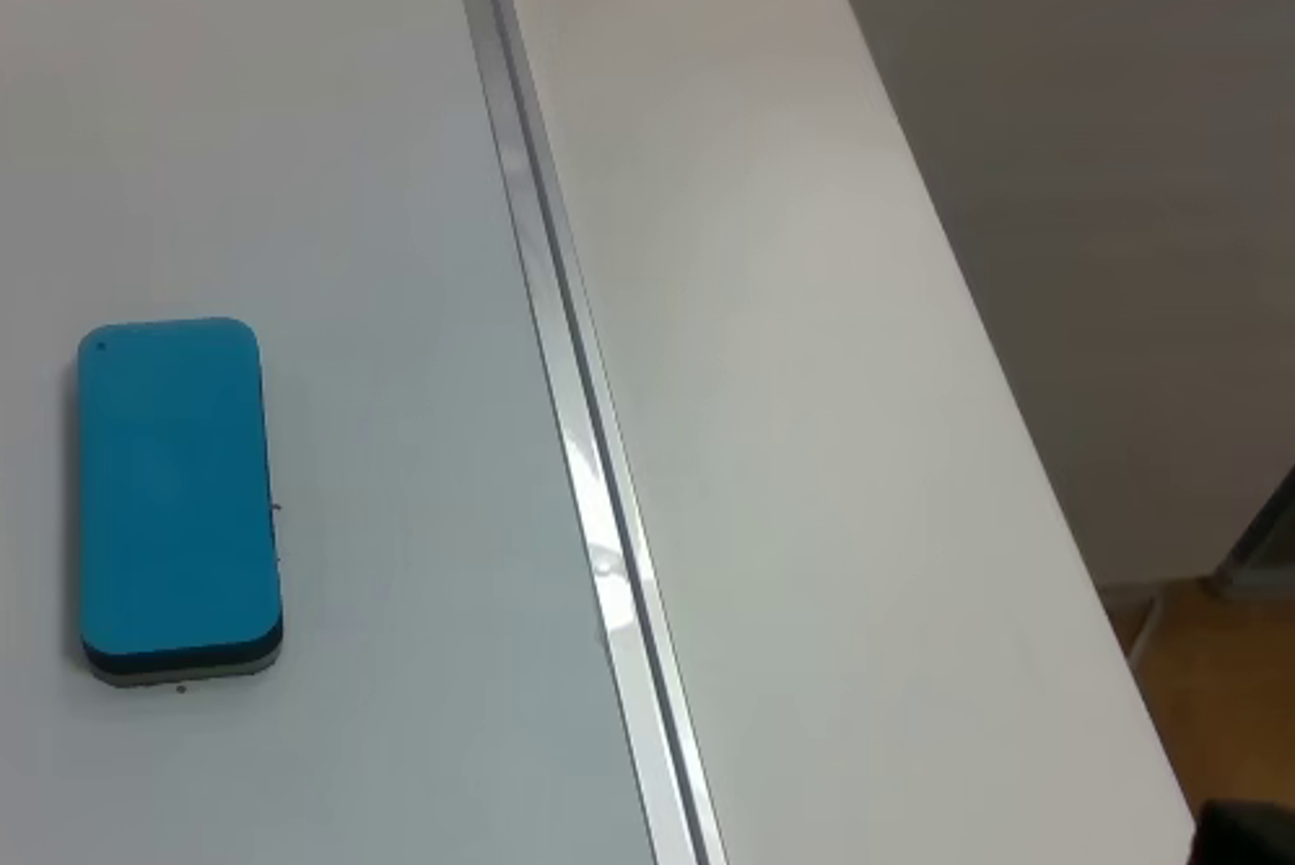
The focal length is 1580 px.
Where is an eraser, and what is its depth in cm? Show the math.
Location: (177, 489)
Edge pixels: (79, 505), (270, 494)
Size in pixels = √((270 - 79)² + (505 - 494)²) = 191 px
Physical size ≈ 5.1 cm
Depth = focal length · physical size / size in pixels = 1580 · 5.1 / 191 = 42.2 cm
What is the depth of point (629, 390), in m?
0.49
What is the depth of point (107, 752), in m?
0.40
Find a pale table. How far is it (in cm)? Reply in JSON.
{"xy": [875, 515], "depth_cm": 46.9}
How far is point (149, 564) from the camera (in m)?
0.41
